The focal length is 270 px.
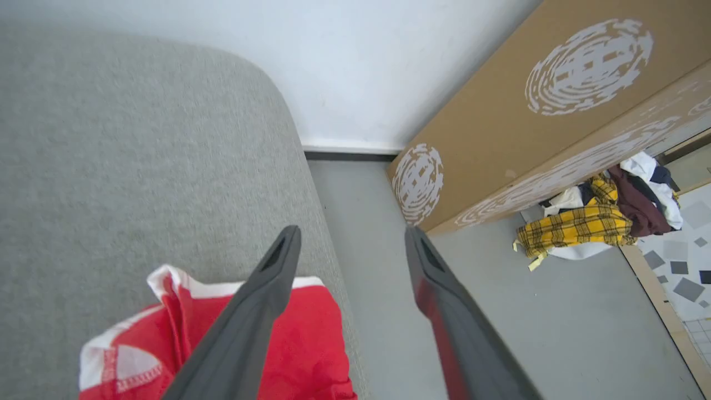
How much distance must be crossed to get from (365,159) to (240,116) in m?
0.525

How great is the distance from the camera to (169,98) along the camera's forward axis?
0.281 m

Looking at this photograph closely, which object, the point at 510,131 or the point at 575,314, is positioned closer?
the point at 510,131

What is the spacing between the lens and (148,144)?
0.247m

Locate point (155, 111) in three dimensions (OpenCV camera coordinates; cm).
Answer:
(-19.6, -8.6, 26.6)

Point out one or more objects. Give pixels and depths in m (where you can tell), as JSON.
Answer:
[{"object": "garment", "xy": [311, 334]}, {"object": "printed cardboard box", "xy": [500, 110], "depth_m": 0.517}, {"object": "floor", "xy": [527, 323], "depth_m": 0.744}]

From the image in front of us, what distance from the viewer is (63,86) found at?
9.50 inches

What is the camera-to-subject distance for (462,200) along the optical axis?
0.625 m

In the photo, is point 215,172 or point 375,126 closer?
point 215,172

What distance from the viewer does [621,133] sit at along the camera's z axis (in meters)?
0.409

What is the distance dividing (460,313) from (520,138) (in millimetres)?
524

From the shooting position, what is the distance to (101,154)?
0.225 m

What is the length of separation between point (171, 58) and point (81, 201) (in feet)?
0.654

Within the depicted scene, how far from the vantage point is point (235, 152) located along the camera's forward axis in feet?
0.927

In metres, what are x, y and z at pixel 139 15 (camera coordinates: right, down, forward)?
(-0.293, -0.249, 0.359)

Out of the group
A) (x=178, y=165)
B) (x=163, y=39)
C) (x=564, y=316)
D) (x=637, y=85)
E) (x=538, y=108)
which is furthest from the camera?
(x=564, y=316)

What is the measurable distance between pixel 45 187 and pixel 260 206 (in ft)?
0.525

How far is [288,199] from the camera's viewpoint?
28.4 cm
